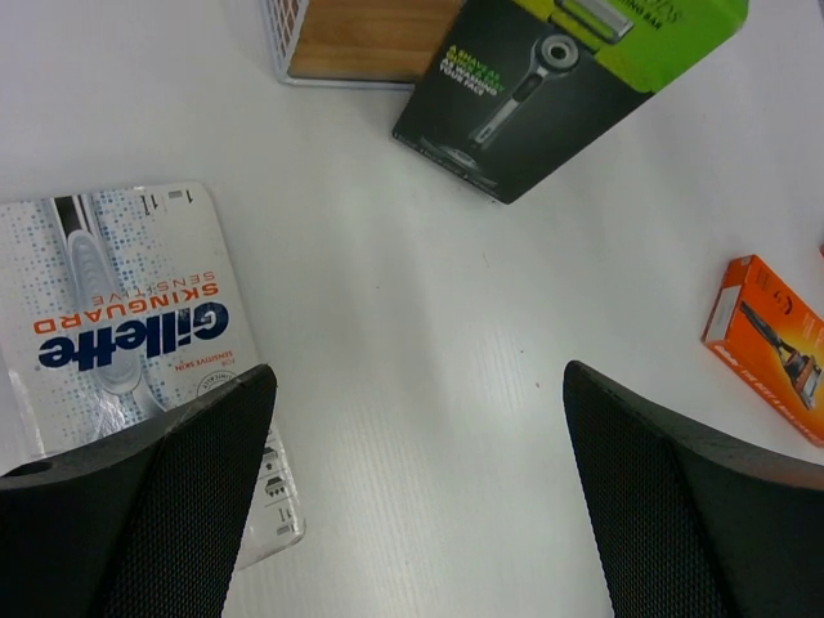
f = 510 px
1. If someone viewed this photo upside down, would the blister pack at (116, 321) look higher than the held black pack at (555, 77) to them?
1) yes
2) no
1
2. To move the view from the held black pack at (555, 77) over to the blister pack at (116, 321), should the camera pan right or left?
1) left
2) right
1
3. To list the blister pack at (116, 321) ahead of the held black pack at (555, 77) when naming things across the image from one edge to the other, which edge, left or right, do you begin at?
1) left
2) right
1
